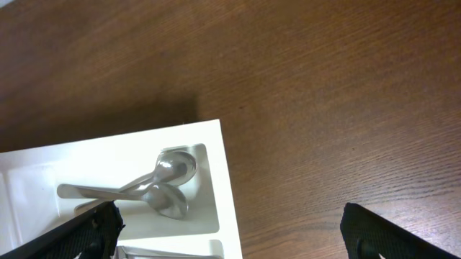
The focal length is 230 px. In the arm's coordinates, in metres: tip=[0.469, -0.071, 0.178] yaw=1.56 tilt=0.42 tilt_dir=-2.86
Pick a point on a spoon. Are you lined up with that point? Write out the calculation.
Spoon: at (162, 195)
Going straight down, the gripper lands at: (249, 154)
Gap right in the picture ~ -0.101 m
Gap up in the picture ~ -0.049 m
Picture right, in the arm's axes = (cos(yaw), sin(yaw)) = (cos(1.56), sin(1.56)) = (0.011, 1.000)
Picture up, in the arm's axes = (-sin(yaw), cos(yaw)) = (-1.000, 0.011)
Move = gap right * picture right + gap up * picture up = -0.101 * (0.011, 1.000) + (-0.049) * (-1.000, 0.011) = (0.048, -0.102) m
Goal = tip + move = (0.469, -0.071) + (0.048, -0.102) = (0.517, -0.173) m
Distance to move = sqrt(0.048**2 + (-0.102)**2) = 0.113 m
Lined up (within 0.02 m)? 0.113 >= 0.02, so no
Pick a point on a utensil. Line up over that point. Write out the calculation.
Utensil: at (175, 170)
Going straight down, the gripper lands at: (249, 154)
Gap right in the picture ~ -0.085 m
Gap up in the picture ~ -0.018 m
Picture right, in the arm's axes = (cos(yaw), sin(yaw)) = (cos(1.56), sin(1.56)) = (0.011, 1.000)
Picture up, in the arm's axes = (-sin(yaw), cos(yaw)) = (-1.000, 0.011)
Move = gap right * picture right + gap up * picture up = -0.085 * (0.011, 1.000) + (-0.018) * (-1.000, 0.011) = (0.017, -0.085) m
Goal = tip + move = (0.469, -0.071) + (0.017, -0.085) = (0.486, -0.156) m
Distance to move = sqrt(0.017**2 + (-0.085)**2) = 0.087 m
Already lined up (within 0.02 m)? 0.087 >= 0.02, so no
